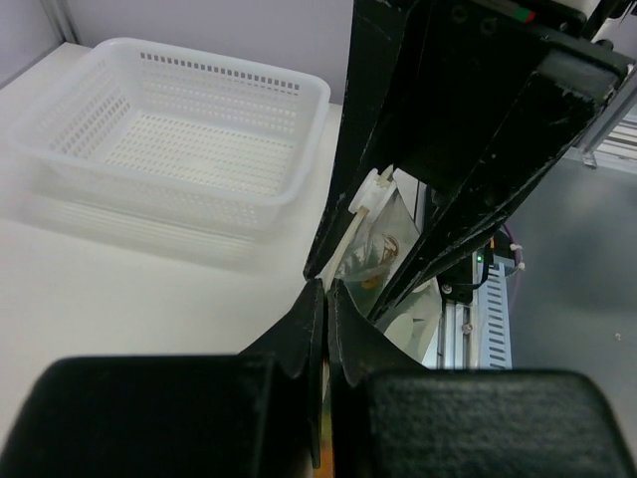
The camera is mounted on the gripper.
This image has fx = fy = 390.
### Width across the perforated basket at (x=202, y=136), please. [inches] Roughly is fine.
around 14 in

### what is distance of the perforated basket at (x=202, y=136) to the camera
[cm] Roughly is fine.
around 62 cm

